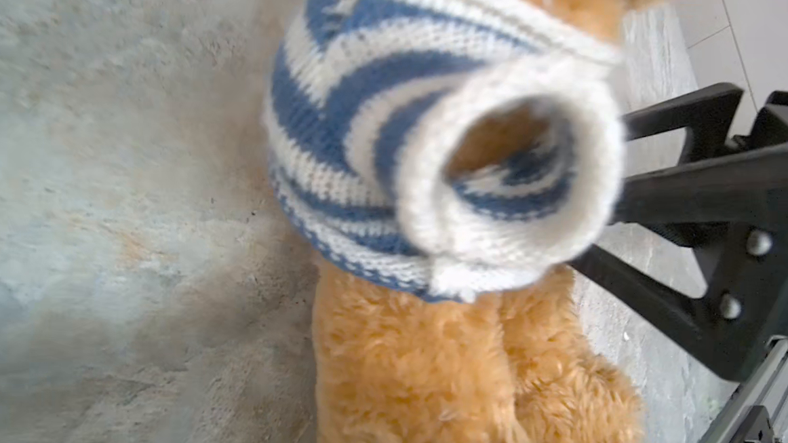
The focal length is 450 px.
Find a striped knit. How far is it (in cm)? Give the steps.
Position in the image: (416, 49)
Endpoints: (282, 44), (601, 229)
Size in pixels = sqrt((601 - 282)^2 + (229 - 44)^2) = 369 px
True size: about 6.8 cm
Distance = focal length * true size / size in pixels = 450 * 6.8 / 369 = 8.3 cm
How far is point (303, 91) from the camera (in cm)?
8.5
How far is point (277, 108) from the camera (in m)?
0.089
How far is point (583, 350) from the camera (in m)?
0.146
